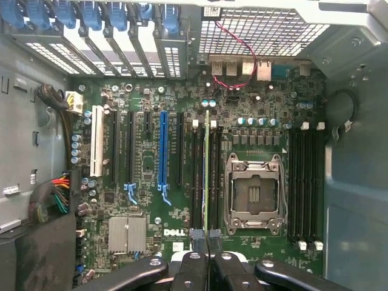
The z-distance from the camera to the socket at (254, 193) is 30.1 centimeters.
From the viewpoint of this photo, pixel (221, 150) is 30.2 centimeters away.
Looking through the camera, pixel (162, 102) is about 30.3 centimeters away.
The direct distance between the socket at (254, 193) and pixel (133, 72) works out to 20.9 centimeters.
